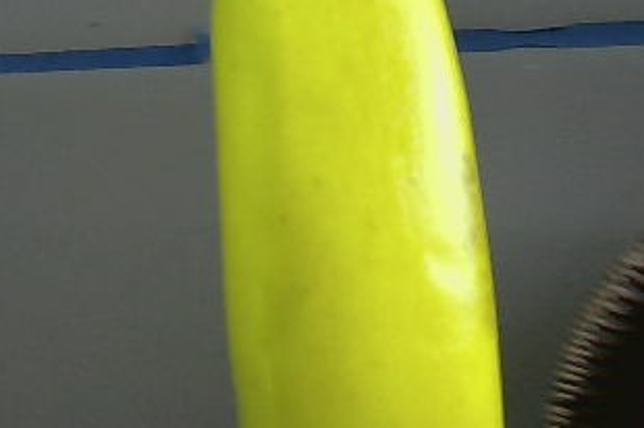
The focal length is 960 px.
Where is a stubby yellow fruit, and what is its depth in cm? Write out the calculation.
Pixel: (362, 327)
Endpoints: (221, 195), (475, 174)
Size in pixels = √((475 - 221)² + (195 - 174)²) = 255 px
Real size ≈ 3.4 cm
Distance from the camera = focal length × real size / size in pixels = 960 × 3.4 / 255 = 12.8 cm
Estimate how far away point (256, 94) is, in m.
0.13
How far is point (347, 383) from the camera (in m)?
0.12
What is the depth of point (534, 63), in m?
0.40
